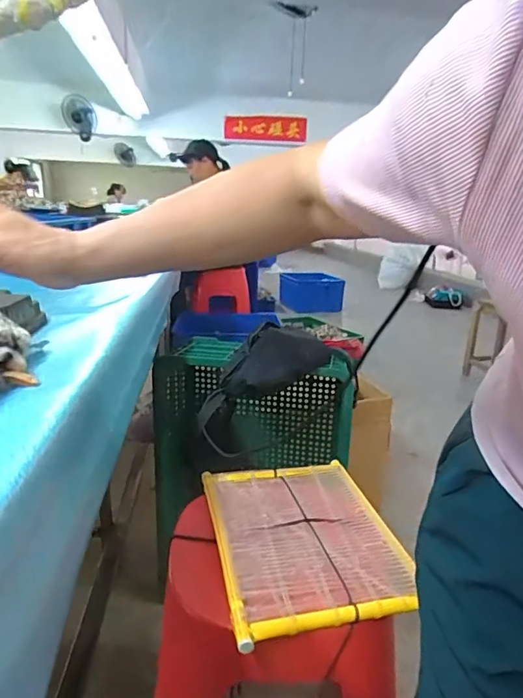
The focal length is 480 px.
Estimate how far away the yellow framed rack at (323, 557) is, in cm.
67.3
